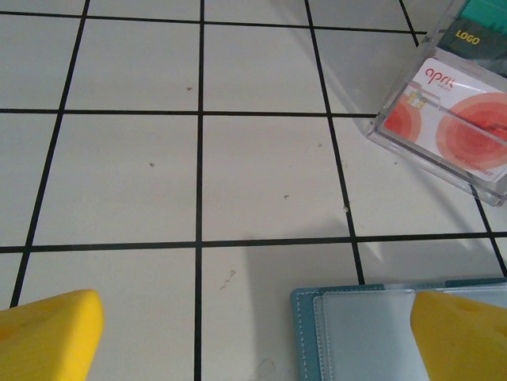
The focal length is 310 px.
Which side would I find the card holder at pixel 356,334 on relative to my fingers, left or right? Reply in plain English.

Hmm, right.

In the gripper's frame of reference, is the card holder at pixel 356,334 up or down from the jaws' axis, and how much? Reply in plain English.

It's 80 millimeters down.

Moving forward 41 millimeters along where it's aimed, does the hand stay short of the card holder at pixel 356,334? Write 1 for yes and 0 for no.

1

